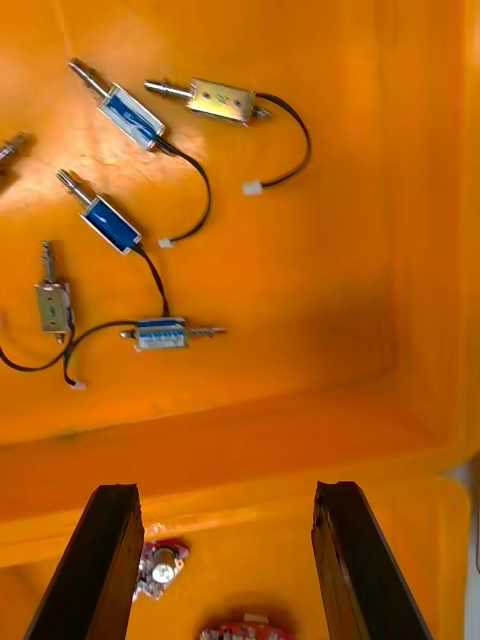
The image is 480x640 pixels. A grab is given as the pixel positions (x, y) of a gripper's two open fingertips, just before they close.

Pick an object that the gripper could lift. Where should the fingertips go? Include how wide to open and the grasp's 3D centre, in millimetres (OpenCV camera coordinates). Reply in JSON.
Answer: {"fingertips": [[30, 318], [92, 319]], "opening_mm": 37, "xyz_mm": [-101, 5, 234]}

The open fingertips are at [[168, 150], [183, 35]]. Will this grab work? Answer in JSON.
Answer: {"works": false, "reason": "blocked"}

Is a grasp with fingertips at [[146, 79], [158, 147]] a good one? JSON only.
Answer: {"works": false, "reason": "blocked"}

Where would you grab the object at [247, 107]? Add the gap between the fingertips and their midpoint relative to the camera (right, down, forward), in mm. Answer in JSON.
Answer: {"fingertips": [[195, 70], [207, 138]], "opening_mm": 32, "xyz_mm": [-15, -103, 197]}

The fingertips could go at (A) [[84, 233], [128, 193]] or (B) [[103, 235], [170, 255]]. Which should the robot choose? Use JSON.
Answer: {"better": "A", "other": "finger_hits_object"}

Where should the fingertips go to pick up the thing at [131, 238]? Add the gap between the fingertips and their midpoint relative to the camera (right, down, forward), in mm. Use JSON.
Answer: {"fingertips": [[112, 267], [163, 223]], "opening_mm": 39, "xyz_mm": [-52, -36, 221]}

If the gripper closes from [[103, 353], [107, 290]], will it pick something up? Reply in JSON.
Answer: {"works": false, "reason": "misses"}

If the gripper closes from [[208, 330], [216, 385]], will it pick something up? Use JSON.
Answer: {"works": false, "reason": "slips"}

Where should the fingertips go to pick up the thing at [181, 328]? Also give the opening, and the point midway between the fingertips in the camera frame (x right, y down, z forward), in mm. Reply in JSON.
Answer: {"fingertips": [[173, 300], [174, 357]], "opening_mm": 37, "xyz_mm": [-34, 12, 238]}

